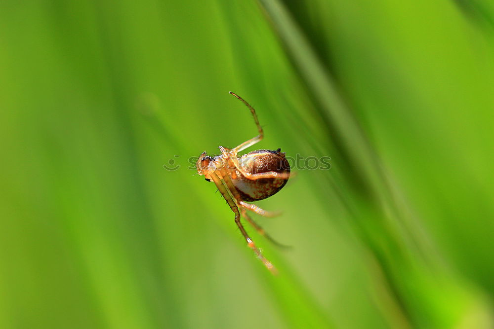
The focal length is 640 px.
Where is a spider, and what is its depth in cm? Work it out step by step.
Position in the image: (247, 180)
Opposite edges: (231, 93), (272, 272)
Size in the image = √((272 − 231)² + (272 − 93)²) = 184 px
Actual size ≈ 1.4 cm
Distance = focal length × actual size ÷ size in the image = 640 × 1.4 ÷ 184 = 4.9 cm
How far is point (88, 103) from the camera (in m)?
0.053
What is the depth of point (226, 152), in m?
0.052
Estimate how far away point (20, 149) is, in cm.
5.5
